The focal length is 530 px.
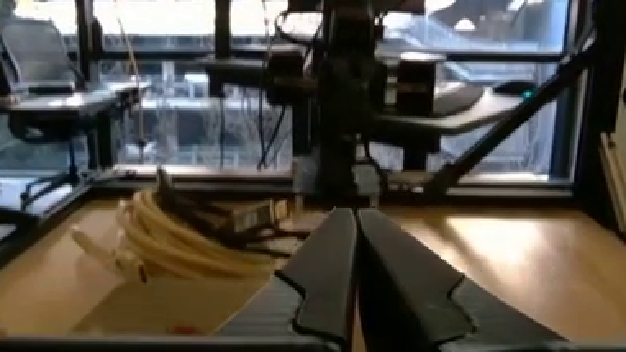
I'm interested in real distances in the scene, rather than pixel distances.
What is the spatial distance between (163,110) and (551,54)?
2.570m

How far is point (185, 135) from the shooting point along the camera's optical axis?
11.608 feet

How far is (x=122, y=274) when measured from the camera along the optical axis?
0.388 metres

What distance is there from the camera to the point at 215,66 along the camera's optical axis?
1357 millimetres

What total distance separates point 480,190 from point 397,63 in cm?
27.7

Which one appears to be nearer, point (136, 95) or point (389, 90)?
point (389, 90)

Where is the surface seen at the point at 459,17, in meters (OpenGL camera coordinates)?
(0.940, 1.023, -3.364)

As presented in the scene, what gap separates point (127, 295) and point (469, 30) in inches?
133.16

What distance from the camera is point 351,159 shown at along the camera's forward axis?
757mm

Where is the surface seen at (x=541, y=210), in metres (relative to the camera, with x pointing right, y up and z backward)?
(0.323, -0.048, -0.762)

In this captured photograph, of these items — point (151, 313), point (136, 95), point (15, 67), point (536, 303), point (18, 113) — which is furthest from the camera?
point (15, 67)

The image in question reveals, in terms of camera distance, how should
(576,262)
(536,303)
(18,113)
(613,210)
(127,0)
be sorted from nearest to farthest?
(536,303) < (576,262) < (613,210) < (18,113) < (127,0)

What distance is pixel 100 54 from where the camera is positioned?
11.136 feet

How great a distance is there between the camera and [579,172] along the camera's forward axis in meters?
0.753

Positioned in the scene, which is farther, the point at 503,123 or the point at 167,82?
the point at 167,82

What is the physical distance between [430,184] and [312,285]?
28.18 inches

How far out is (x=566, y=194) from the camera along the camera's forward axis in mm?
773

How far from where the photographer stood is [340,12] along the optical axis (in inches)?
24.03

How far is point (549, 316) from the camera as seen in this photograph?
1.625ft

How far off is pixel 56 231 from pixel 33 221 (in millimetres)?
34

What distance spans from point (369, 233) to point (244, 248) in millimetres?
305

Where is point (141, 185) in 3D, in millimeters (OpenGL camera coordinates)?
(-257, -14, -792)

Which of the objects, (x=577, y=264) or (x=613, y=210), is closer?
(x=577, y=264)
